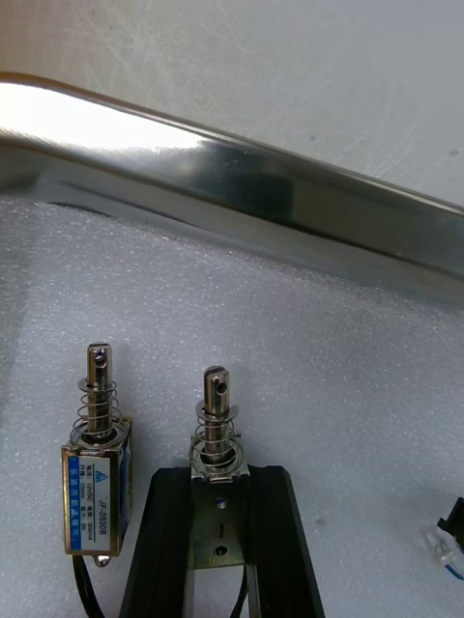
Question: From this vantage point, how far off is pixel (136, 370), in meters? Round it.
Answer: 0.10 meters

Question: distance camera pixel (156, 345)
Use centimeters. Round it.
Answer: 10 centimeters

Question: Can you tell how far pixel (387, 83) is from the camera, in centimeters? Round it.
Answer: 9 centimeters

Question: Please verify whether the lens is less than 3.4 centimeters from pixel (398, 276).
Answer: no

